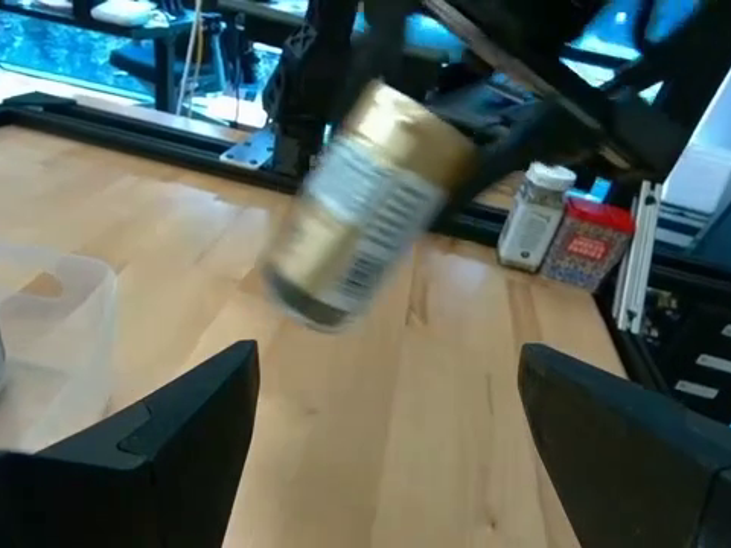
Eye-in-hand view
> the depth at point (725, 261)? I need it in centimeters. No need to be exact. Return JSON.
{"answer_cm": 263}
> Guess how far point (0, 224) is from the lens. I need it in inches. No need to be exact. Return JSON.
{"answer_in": 16}
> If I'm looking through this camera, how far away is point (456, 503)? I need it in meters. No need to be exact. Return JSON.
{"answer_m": 0.28}
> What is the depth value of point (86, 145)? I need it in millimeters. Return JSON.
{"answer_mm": 579}
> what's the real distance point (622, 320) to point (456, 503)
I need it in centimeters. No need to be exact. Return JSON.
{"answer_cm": 29}
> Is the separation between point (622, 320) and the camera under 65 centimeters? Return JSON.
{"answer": true}
